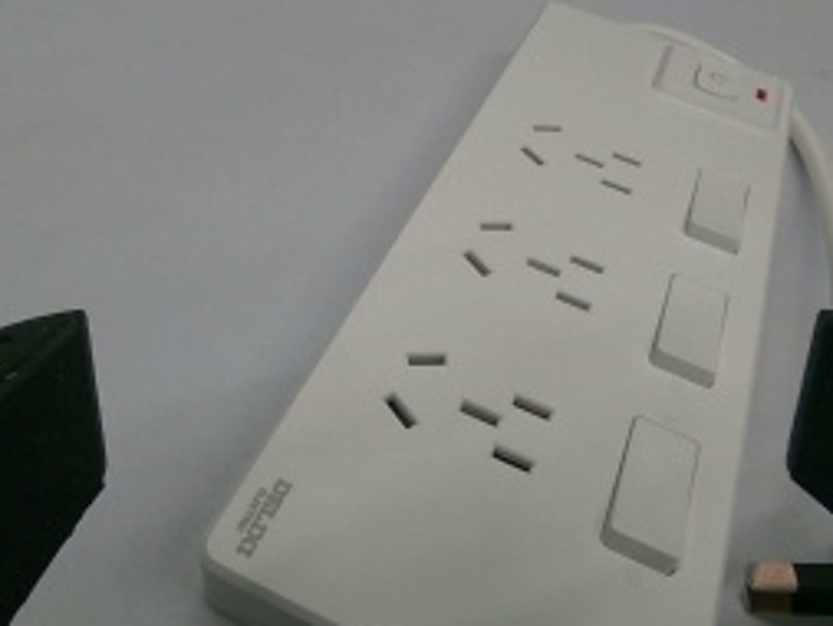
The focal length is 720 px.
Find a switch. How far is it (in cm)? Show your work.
Pixel: (646, 518)
Edges: (618, 486), (688, 506)
Size in the image = sqrt((688 - 618)^2 + (506 - 486)^2) = 73 px
Real size ≈ 1.4 cm
Depth = focal length * real size / size in the image = 720 * 1.4 / 73 = 13.8 cm
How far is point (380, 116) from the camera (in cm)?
23.4
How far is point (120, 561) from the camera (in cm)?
14.2
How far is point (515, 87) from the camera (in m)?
0.21
